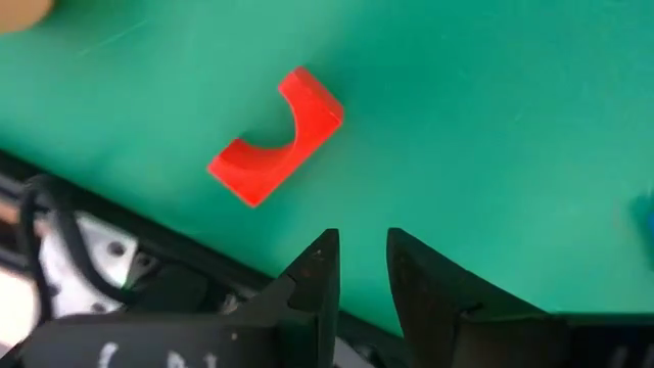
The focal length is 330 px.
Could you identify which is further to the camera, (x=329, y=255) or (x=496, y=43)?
(x=496, y=43)

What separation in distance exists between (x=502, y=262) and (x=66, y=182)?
0.793ft

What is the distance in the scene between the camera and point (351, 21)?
0.464ft

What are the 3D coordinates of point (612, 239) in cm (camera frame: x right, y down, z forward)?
(15.5, 2.9, 17.9)

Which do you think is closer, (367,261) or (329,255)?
(329,255)

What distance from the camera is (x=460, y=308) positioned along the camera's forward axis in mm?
58

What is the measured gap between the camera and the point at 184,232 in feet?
0.602

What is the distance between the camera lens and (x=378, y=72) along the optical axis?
0.150m

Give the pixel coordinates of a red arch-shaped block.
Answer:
(289, 157)

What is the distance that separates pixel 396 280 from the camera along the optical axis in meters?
0.091

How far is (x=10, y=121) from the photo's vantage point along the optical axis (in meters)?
0.162

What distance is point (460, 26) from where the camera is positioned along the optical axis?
0.464 ft

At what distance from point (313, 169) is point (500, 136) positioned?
0.304 ft

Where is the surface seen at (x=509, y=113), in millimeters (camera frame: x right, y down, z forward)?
(85, -34, 154)

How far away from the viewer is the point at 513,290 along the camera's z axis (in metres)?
0.193

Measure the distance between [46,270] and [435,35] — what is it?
0.722 feet

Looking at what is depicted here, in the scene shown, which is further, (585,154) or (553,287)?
(553,287)

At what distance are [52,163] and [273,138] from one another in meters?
0.117
